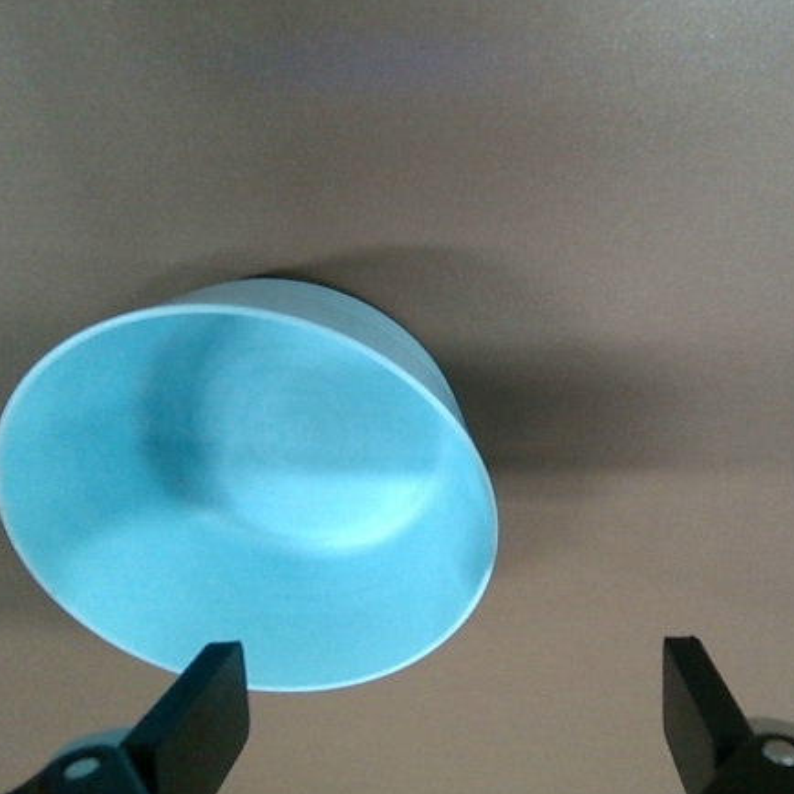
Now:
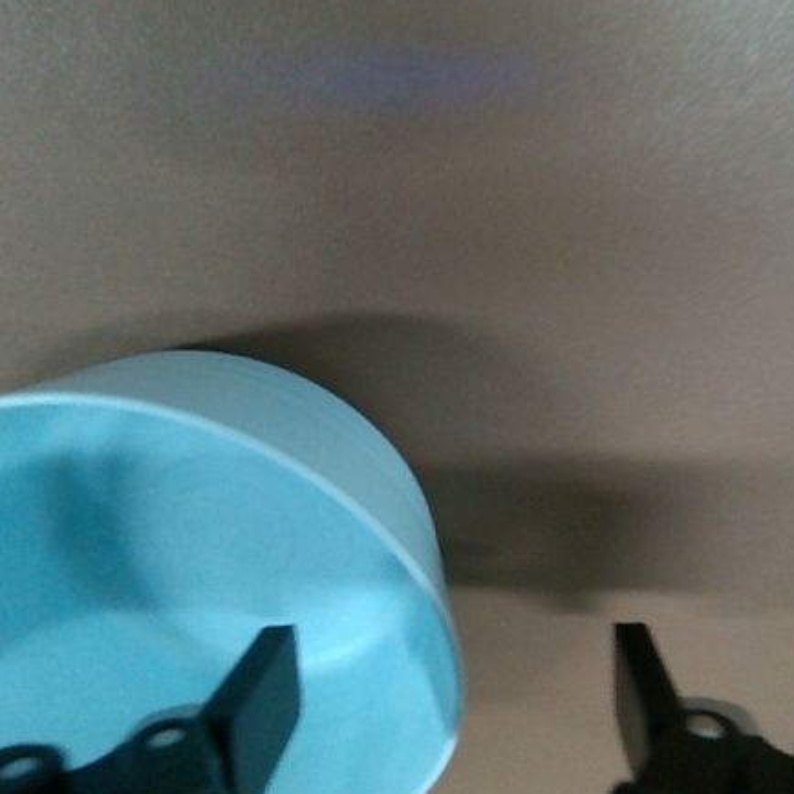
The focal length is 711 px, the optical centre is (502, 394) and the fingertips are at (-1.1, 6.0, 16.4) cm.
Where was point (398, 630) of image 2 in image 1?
[430, 511]
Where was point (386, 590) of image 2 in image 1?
[421, 476]
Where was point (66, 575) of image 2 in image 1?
[154, 475]
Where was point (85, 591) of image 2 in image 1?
[168, 488]
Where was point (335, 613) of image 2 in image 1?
[376, 500]
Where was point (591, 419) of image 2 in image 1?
[592, 325]
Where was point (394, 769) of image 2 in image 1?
[425, 617]
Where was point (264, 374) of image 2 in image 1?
[321, 293]
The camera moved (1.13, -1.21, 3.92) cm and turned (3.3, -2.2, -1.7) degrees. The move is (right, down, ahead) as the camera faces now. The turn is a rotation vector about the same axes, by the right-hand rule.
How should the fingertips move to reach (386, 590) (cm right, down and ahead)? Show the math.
In image 1: (421, 476)
Lens distortion: small
Corrected for the turn = (421, 476) rotated by (-3.3, 2.2, 1.7) degrees = (445, 515)
Shift in y = 515 − 590 = -75 px
Pixels from centre = 515 − 394 = 121 px
Depth = (focal length × move down − pixels from centre × move ahead) ÷ shift = (711 × (-1.21) − 121 × 3.92) ÷ (-75) = (-860.31 − 474.32) ÷ (-75) = -1334.63 ÷ (-75) = 17.8 cm
Right of the camera = (x − centre x) × depth ÷ focal length = (386 − 502) × 17.8 ÷ 711 = -2.9 cm
Down from the camera = (y − centre y) × depth ÷ focal length = (590 − 394) × 17.8 ÷ 711 = 4.9 cm
Offset = (right, down, depth) − fingertips = (-2.9, 4.9, 17.8) − (-1.1, 6.0, 16.4) = (-1.8, -1.1, 1.4) cm
If I closed now, would that point be between the fingertips? maybe
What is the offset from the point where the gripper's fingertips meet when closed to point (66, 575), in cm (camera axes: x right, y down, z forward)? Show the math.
In image 1: (154, 475)
Lens distortion: small
Corrected for the turn = (154, 475) rotated by (-3.3, 2.2, 1.7) degrees = (182, 505)
Shift in x = 182 − 66 = 116 px
Pixels from centre = 182 − 502 = -320 px
Depth = (focal length × move right − pixels from centre × move ahead) ÷ shift = (711 × 1.13 − (-320) × 3.92) ÷ 116 = (803.43 − (-1254.4)) ÷ 116 = 2057.83 ÷ 116 = 17.7 cm
Right of the camera ≈ -11.0 cm
Down from the camera ≈ 4.6 cm
Offset = (right, down, depth) − fingertips = (-11.0, 4.6, 17.7) − (-1.1, 6.0, 16.4) = (-9.9, -1.4, 1.3) cm
If I closed now, would that point be between the fingertips? no
